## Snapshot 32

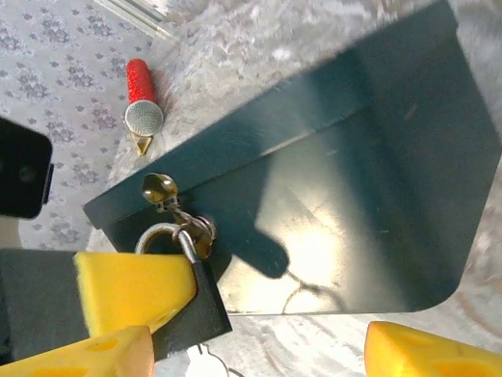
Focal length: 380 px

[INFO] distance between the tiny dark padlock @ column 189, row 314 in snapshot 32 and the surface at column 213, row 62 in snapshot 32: 41.3 centimetres
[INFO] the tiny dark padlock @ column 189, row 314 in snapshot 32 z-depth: 13.6 centimetres
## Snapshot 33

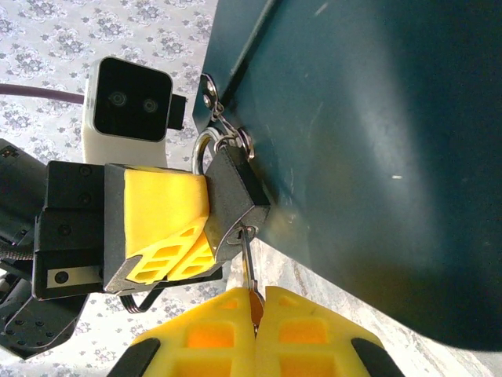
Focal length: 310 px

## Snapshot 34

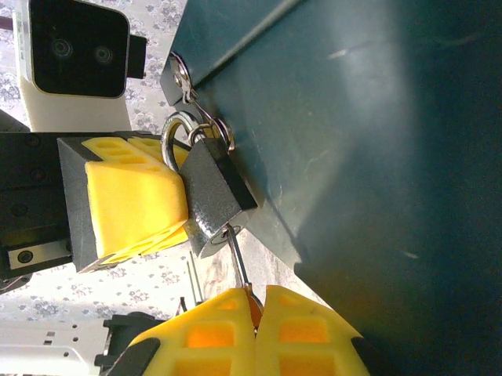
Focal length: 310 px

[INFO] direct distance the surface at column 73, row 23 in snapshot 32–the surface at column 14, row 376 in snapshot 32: 79.8 centimetres
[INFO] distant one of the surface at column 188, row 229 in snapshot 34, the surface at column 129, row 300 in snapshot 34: The surface at column 129, row 300 in snapshot 34
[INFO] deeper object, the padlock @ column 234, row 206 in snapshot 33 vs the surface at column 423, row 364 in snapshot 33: The surface at column 423, row 364 in snapshot 33
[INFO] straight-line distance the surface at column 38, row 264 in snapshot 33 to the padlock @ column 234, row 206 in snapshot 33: 10.9 centimetres
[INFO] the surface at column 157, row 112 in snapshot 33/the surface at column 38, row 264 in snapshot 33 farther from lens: The surface at column 157, row 112 in snapshot 33
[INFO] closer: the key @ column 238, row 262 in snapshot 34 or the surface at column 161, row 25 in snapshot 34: The key @ column 238, row 262 in snapshot 34
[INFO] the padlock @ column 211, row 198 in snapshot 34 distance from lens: 9.5 centimetres
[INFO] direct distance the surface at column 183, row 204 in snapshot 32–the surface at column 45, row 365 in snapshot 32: 8.3 centimetres
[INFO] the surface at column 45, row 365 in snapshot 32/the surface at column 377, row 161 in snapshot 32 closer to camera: The surface at column 45, row 365 in snapshot 32
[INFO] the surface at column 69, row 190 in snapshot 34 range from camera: 12.4 centimetres
